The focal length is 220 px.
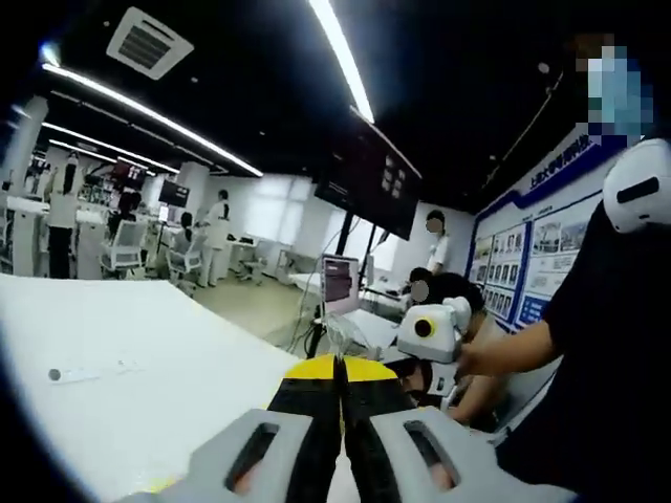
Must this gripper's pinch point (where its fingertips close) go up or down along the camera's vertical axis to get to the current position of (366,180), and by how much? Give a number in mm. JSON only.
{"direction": "up", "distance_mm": 296}

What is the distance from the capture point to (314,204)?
5.006m

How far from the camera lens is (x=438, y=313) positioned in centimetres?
22.1

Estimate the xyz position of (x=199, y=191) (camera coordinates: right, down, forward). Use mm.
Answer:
(-4124, -1780, 5450)

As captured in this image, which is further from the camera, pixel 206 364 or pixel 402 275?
pixel 402 275

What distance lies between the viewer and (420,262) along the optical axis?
427.2cm

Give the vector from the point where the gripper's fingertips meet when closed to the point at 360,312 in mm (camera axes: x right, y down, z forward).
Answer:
(95, 223, 838)

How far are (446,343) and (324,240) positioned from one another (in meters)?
4.668

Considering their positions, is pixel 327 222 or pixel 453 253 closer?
pixel 453 253

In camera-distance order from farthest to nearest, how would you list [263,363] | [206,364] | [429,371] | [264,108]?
[264,108] > [263,363] > [206,364] > [429,371]

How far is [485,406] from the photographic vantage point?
1.468ft

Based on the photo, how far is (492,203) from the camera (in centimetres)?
301.4

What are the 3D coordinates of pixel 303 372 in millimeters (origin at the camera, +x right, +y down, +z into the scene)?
(-16, 53, 86)

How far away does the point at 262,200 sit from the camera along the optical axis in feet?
17.296

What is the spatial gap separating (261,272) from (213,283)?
1.341m

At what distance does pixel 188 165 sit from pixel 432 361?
7.000 metres

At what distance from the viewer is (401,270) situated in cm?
434.7

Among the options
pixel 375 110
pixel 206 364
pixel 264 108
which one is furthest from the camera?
pixel 264 108

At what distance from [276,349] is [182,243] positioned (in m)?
2.628

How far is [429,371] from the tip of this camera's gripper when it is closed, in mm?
180

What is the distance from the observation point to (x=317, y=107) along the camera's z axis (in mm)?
2474

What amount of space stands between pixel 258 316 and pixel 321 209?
9.769 feet

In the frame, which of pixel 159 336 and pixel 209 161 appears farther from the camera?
pixel 209 161

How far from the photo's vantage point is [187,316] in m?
0.640

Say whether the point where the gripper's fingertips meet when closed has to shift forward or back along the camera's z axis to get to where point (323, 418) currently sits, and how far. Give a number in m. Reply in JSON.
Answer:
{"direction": "back", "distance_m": 0.070}

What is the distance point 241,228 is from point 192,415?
18.219 feet

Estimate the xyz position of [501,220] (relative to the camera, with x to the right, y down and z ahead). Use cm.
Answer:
(229.0, -43.6, 249.9)
